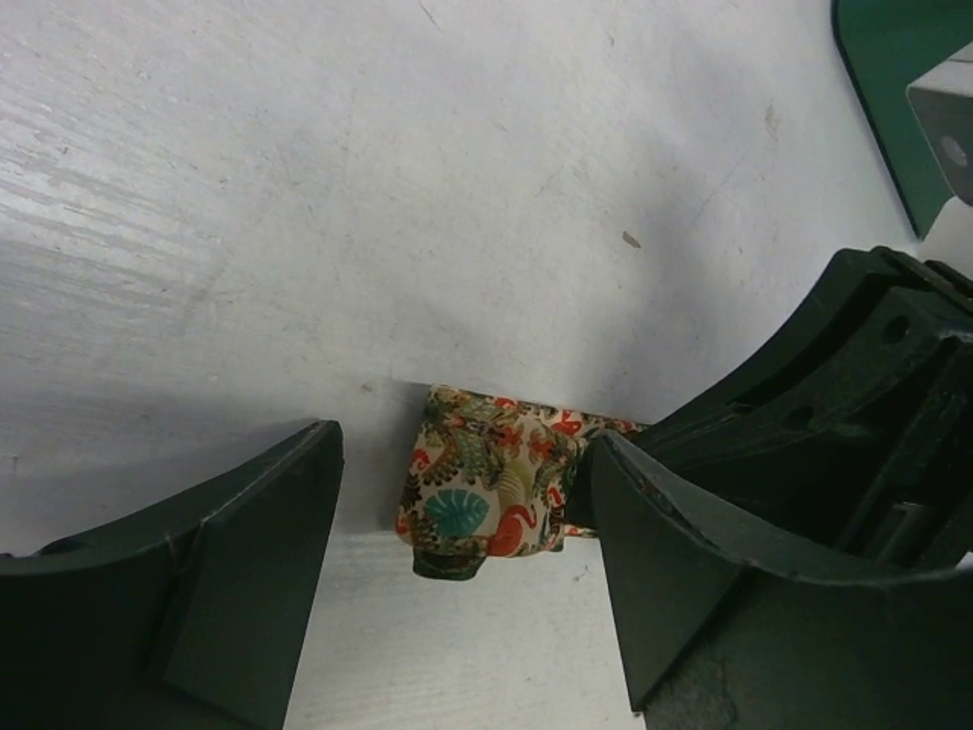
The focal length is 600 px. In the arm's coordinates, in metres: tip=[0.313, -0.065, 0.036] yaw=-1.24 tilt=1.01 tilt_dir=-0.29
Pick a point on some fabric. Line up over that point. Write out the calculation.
Fabric: pixel (494, 460)
Spot straight below the gripper: (434, 432)
Offset right in the picture ≈ 0.013 m
Offset up in the picture ≈ -0.008 m
Picture right, in the arm's axes = (cos(yaw), sin(yaw)) = (cos(-1.24), sin(-1.24)) = (0.325, -0.946)
Picture up, in the arm's axes = (-sin(yaw), cos(yaw)) = (0.946, 0.325)
Move = offset right × picture right + offset up × picture up = 0.013 × (0.325, -0.946) + (-0.008) × (0.946, 0.325) = (-0.003, -0.015) m
Target = tip + move = (0.313, -0.065) + (-0.003, -0.015) = (0.310, -0.080) m
Length of the move = √((-0.003)² + (-0.015)²) = 0.015 m
Lined up to begin with (within 0.02 m)? 0.015 < 0.02, so yes
